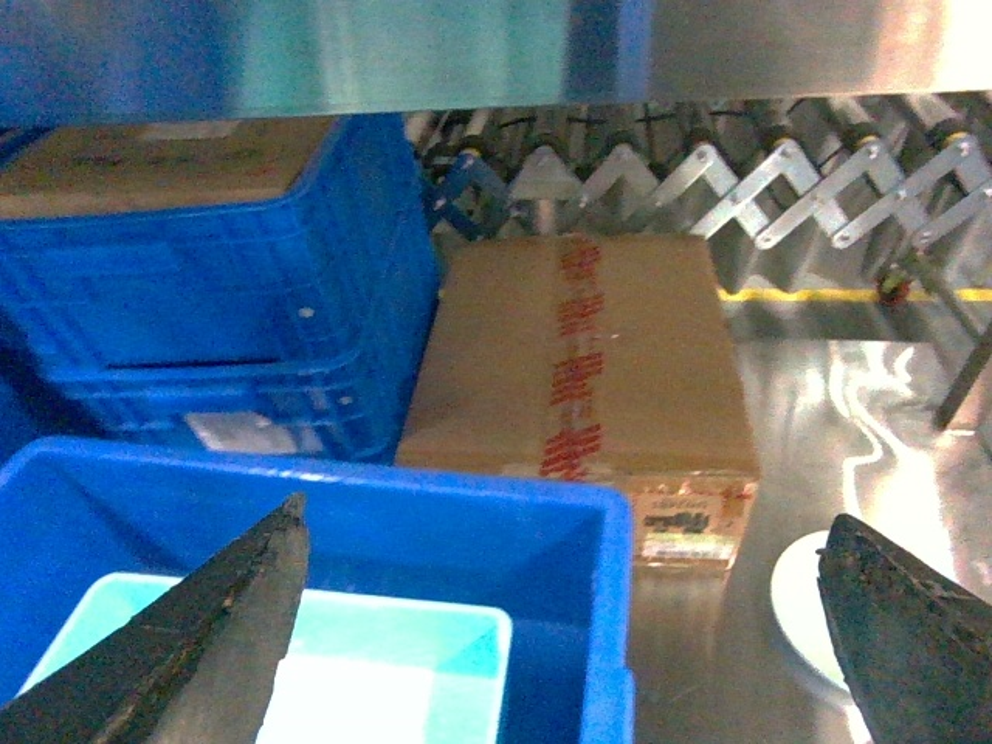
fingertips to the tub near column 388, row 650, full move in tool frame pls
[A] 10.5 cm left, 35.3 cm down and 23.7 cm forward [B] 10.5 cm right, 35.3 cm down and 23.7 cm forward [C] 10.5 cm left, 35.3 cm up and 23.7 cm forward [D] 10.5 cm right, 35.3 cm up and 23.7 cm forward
A

